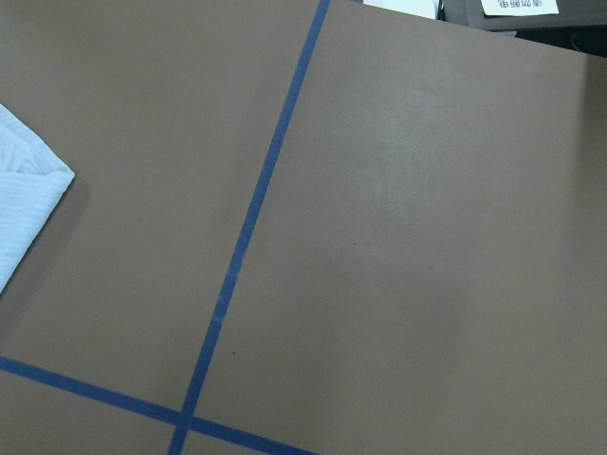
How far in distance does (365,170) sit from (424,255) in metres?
0.09

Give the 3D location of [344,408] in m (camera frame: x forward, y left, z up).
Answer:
(0.334, -0.030, -0.139)

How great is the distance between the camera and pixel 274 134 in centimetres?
39.2

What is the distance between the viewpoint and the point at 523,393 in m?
0.34

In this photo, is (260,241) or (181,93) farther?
(181,93)

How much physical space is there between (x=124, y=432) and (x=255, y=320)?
0.13 metres

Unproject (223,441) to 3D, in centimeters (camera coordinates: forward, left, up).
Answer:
(32.8, 6.1, -16.1)

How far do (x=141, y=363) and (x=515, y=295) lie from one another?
30.2 centimetres

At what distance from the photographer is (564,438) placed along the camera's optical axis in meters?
0.33

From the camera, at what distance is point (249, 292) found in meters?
0.36

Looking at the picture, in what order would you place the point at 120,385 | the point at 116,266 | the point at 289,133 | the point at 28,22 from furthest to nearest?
the point at 28,22 > the point at 289,133 > the point at 116,266 > the point at 120,385

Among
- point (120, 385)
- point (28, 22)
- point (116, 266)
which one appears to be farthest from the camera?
point (28, 22)

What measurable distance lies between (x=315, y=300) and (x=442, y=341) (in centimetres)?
10.5

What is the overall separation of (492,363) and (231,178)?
260mm

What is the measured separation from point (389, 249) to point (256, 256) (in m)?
0.11

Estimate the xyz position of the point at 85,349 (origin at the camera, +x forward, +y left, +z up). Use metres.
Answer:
(0.346, 0.173, -0.098)

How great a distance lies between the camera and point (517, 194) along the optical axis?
14.80 inches

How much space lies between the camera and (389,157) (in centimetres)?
38.6

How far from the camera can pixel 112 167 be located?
1.266ft

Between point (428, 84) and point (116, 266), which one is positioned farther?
point (428, 84)

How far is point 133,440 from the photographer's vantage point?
0.33m

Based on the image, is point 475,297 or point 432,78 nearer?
point 475,297

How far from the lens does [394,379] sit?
33.9 cm
